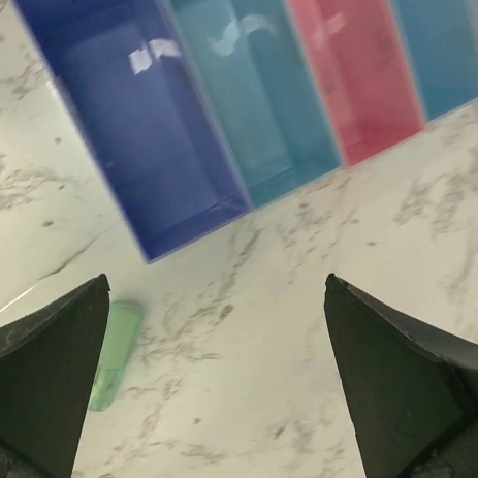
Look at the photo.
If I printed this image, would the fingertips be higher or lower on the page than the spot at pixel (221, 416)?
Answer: higher
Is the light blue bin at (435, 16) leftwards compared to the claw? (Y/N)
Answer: N
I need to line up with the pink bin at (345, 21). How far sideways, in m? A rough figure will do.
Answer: right: 0.10 m
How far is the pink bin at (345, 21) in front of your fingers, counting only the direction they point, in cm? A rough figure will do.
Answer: 26 cm
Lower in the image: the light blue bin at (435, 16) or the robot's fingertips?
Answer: the robot's fingertips
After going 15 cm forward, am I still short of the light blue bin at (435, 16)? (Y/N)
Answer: Y
